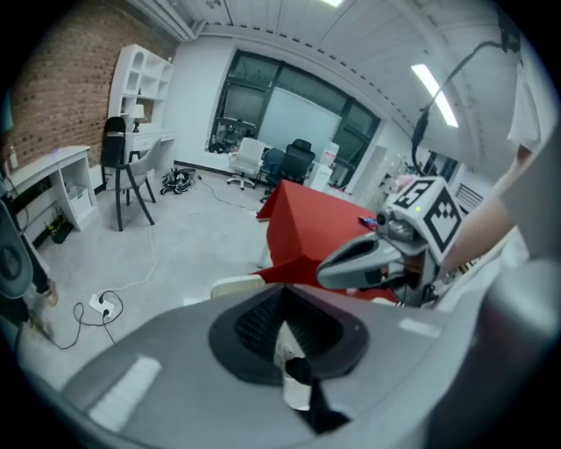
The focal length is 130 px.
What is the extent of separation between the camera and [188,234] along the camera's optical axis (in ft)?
3.64

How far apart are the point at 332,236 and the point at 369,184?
303.6cm

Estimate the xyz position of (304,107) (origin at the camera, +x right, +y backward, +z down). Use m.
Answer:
(0.474, -2.298, -2.352)

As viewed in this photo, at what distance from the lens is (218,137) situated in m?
2.46

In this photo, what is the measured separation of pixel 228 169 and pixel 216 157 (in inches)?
13.91

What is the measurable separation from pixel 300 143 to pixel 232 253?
77.12 inches

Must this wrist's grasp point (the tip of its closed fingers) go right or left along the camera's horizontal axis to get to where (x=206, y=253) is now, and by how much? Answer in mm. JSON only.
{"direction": "left", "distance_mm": 670}

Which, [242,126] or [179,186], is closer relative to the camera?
[179,186]

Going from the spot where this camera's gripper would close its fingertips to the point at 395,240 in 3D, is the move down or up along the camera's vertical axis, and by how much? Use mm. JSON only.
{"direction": "up", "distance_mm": 26}

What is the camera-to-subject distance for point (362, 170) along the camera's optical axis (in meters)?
2.98

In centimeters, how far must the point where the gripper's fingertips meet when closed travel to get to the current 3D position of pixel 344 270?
7.3

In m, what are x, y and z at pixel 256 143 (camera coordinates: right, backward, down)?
(-0.485, -2.267, -1.408)

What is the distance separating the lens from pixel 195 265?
90.8 cm

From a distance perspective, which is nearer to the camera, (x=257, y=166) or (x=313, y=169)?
(x=257, y=166)

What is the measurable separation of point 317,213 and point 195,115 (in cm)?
283.6

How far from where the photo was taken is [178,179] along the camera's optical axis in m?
1.60

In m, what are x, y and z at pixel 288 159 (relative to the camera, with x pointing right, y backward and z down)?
(0.113, -2.150, -1.013)

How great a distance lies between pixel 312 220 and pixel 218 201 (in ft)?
5.38

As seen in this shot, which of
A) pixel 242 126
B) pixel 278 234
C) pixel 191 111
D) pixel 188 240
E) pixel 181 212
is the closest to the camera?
pixel 278 234

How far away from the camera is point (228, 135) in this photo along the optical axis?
8.124 ft

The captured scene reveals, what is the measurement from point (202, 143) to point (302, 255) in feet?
9.43

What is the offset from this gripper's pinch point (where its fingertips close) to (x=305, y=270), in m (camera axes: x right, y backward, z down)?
(0.052, -0.215, 0.082)

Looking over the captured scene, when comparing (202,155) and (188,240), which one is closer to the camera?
(188,240)

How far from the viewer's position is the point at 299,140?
2.02 meters

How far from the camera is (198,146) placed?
2138mm

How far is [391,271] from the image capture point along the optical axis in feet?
0.39

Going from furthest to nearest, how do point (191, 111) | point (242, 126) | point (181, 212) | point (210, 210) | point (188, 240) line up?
point (242, 126)
point (191, 111)
point (210, 210)
point (181, 212)
point (188, 240)
